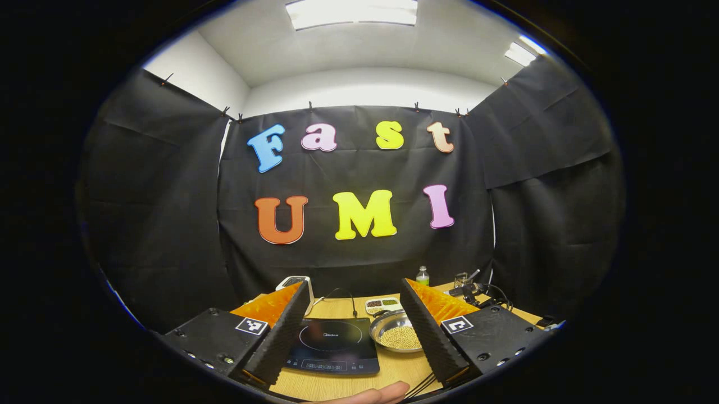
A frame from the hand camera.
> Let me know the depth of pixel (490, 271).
about 840 mm
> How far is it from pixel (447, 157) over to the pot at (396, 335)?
about 1125 mm
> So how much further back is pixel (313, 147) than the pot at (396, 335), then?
about 615 mm
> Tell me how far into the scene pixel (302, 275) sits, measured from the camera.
about 873 mm
